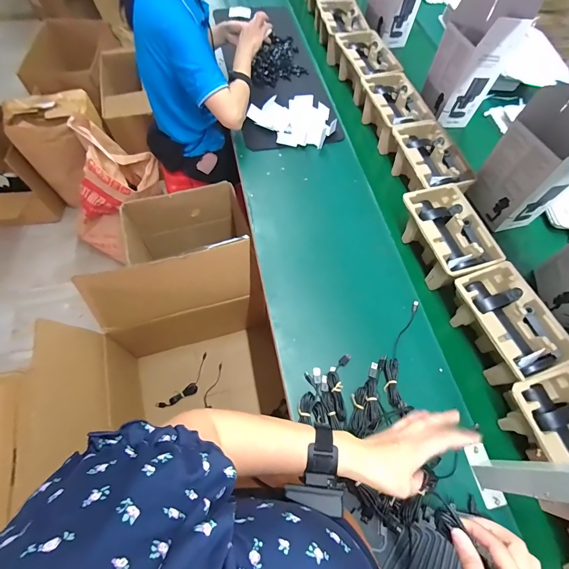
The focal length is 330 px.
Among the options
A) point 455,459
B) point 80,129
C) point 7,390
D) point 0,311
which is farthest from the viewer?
point 0,311

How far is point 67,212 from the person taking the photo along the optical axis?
169.1 centimetres

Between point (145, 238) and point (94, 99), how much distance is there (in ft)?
3.17

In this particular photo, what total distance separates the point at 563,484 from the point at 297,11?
1823mm

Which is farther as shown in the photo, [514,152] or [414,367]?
[514,152]

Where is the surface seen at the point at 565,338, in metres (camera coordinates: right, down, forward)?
(0.540, 0.103, 0.611)

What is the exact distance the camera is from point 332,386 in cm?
63.4

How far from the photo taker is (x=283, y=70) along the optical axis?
1.09 meters

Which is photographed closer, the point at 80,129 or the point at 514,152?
the point at 514,152

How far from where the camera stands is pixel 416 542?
51.0 cm

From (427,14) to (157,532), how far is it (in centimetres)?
185.4

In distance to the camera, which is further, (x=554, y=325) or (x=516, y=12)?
(x=516, y=12)

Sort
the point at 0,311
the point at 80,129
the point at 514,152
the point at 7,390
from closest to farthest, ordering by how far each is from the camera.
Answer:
1. the point at 514,152
2. the point at 7,390
3. the point at 80,129
4. the point at 0,311

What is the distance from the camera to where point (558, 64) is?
3.673ft

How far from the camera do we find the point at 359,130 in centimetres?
112.7

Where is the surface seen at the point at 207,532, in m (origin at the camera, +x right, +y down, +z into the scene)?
(-0.045, 0.145, 0.190)

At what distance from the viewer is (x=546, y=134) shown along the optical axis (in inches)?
28.20

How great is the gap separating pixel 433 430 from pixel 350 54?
1.08 meters

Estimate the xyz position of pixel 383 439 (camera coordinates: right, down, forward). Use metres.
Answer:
(0.123, 0.191, 0.396)

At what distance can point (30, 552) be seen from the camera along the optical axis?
0.16m

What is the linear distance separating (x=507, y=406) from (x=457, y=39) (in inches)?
36.85

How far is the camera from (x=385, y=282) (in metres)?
0.79

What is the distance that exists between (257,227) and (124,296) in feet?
1.33
